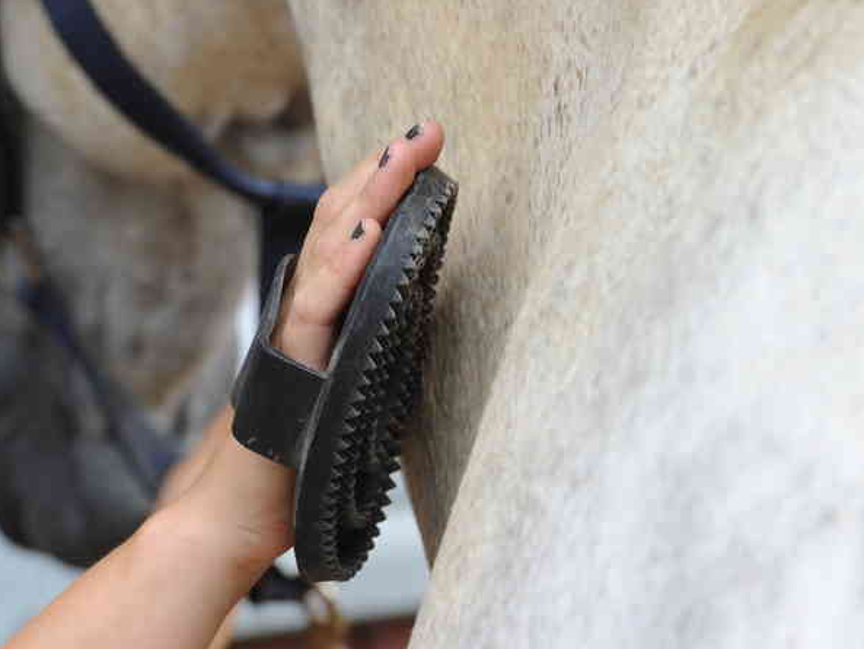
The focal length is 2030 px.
How long is the black curry comb at (351, 387) at its longest point? A rough figure will do. 14cm
Estimate depth: the black curry comb at (351, 387). A rough figure will do. 68cm
